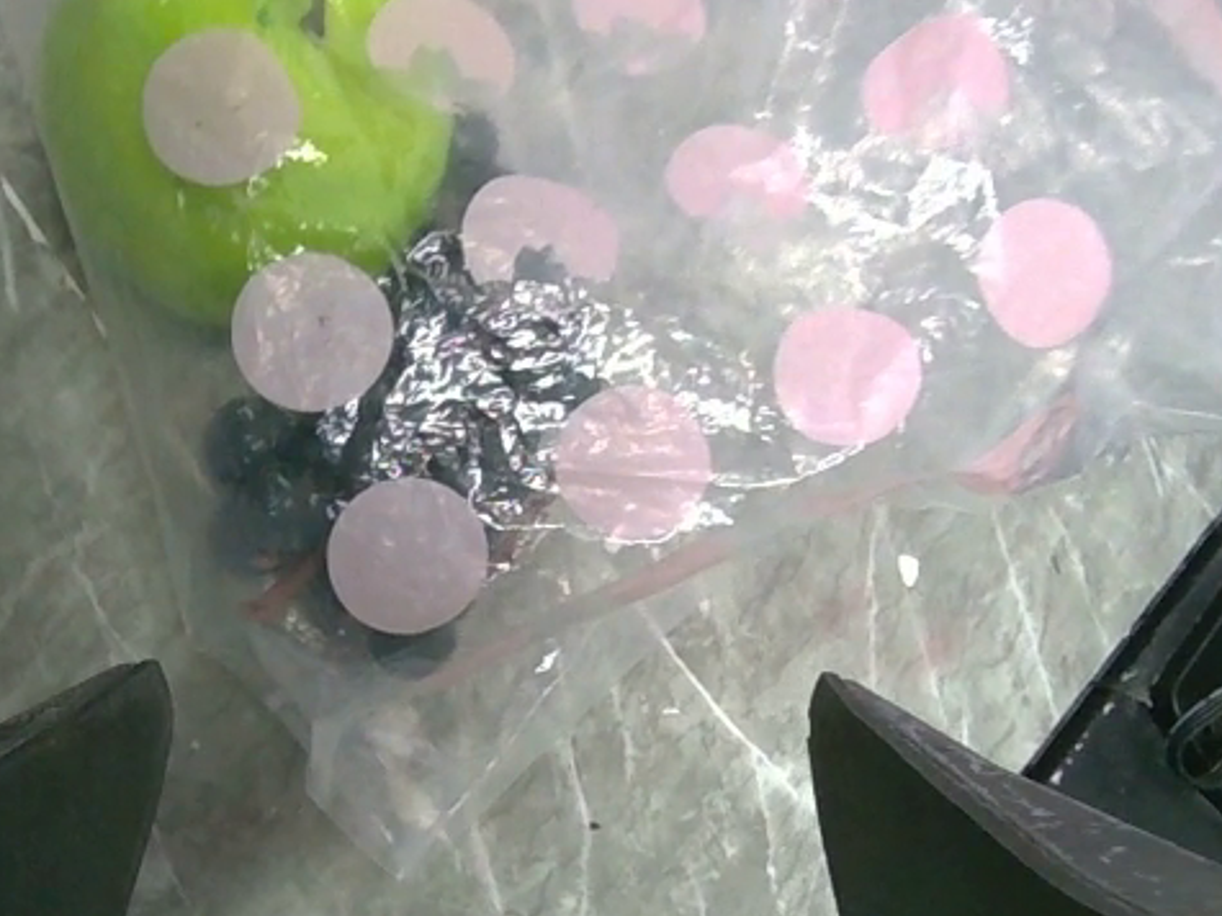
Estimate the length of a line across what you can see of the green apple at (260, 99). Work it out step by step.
True span ~ 6.0 cm
Endpoints: (55, 168), (372, 63)
Apparent span = sqrt((372 - 55)**2 + (168 - 63)**2) = 334 px
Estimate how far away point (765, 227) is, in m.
0.195
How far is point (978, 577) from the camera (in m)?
0.356
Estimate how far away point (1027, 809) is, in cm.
9.6
